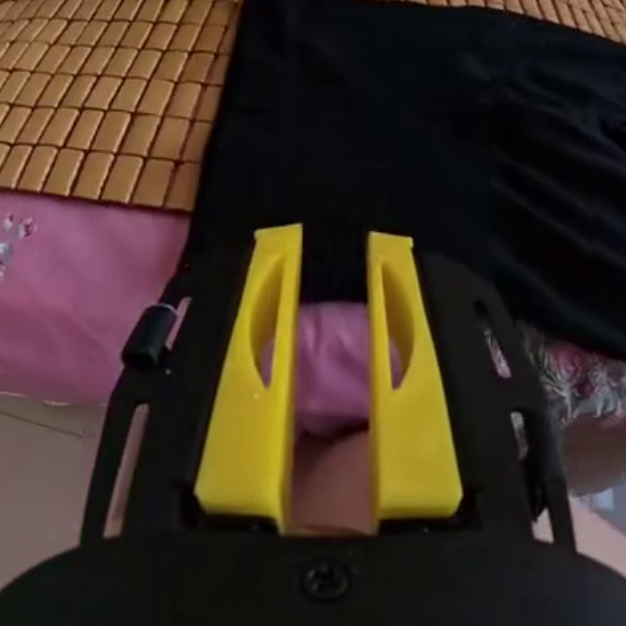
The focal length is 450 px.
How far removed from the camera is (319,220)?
0.31 meters

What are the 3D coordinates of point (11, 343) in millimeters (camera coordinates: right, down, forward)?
(-227, 31, 301)

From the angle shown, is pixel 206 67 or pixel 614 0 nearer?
pixel 206 67

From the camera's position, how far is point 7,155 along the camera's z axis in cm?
31.7

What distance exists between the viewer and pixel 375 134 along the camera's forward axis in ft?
1.09

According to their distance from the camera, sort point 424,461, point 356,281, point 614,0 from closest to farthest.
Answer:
point 424,461
point 356,281
point 614,0

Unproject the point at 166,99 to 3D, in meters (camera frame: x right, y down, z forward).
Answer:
(-0.129, -0.176, 0.342)

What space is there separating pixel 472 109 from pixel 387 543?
376 mm

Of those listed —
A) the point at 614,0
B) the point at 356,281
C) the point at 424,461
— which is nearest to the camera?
the point at 424,461

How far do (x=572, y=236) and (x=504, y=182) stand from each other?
0.07m

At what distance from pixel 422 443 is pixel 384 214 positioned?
0.26m

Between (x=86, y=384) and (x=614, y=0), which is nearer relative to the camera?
(x=86, y=384)

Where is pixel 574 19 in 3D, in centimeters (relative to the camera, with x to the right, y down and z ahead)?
(34.1, -36.8, 43.3)

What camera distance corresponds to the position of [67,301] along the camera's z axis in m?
0.29

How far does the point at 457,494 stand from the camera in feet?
0.22

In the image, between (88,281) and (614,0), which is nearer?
(88,281)

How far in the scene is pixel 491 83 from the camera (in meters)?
0.36

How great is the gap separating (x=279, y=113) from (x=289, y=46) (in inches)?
3.39

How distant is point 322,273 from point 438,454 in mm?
232

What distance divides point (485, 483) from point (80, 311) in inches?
11.69

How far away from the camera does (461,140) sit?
33.3 centimetres

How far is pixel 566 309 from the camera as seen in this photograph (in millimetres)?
296

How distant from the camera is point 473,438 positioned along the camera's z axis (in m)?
0.07
